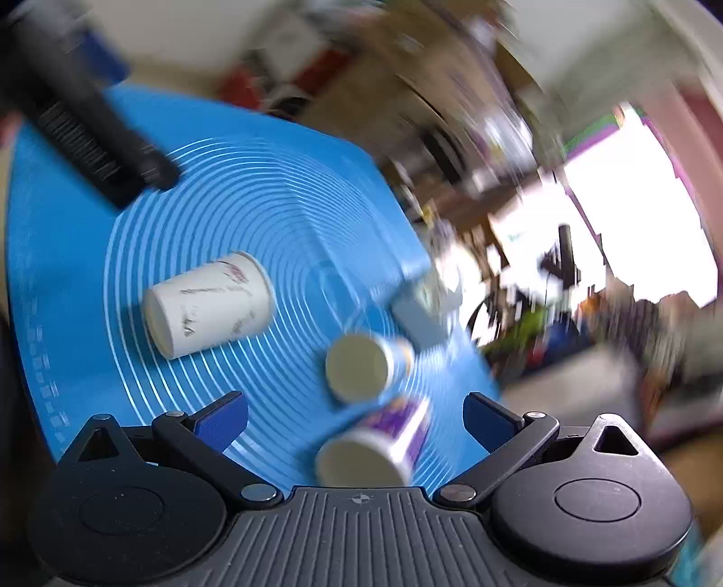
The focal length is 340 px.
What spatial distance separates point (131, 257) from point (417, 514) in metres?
0.269

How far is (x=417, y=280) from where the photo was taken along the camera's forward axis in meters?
0.534

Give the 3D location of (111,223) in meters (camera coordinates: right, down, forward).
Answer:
(-0.204, -0.076, 0.213)

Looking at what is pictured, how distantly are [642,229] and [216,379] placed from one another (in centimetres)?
333.7

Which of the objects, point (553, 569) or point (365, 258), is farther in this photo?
point (365, 258)

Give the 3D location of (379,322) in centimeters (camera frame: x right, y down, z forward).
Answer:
(2.5, 0.8, 45.3)

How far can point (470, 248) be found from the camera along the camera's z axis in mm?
2573

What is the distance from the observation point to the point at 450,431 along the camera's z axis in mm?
477

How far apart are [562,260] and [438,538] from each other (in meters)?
1.577

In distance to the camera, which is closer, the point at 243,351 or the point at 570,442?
the point at 570,442

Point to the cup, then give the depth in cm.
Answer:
[208, 305], 20.7 cm

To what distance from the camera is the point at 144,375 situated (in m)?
0.198

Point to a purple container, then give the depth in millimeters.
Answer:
[374, 444], 250 millimeters

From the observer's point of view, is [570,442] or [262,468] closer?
[570,442]

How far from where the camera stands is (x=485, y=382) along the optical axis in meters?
0.666

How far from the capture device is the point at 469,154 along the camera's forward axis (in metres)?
0.819

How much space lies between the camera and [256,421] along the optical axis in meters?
0.253

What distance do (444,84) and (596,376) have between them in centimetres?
141.8

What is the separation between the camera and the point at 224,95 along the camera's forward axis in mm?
1087
